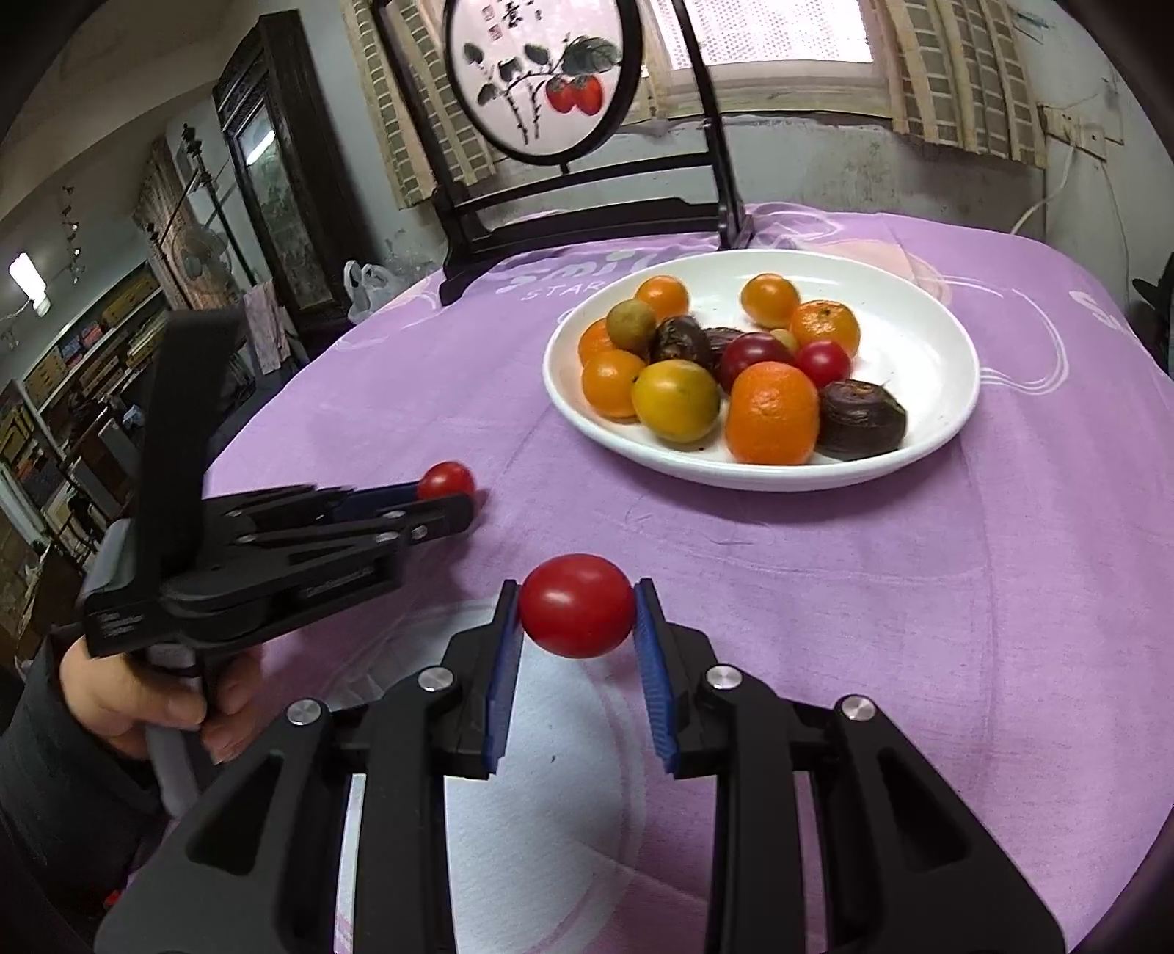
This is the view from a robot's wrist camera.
Q1. To push the white plate at <932, 352> off the nearer of the photo's left and right edges, which side of it do I poke, right or left?
A1. left

Q2. Along the camera's left-right direction, which way would the small red tomato at <823, 362> have to move to get farther from the greenish fruit at <630, 324>: right or left?
A2. right

Q3. If I poke the left side of the greenish fruit at <630, 324>, as seen in the image, does it move closer to the small red tomato at <823, 362>?
A3. yes

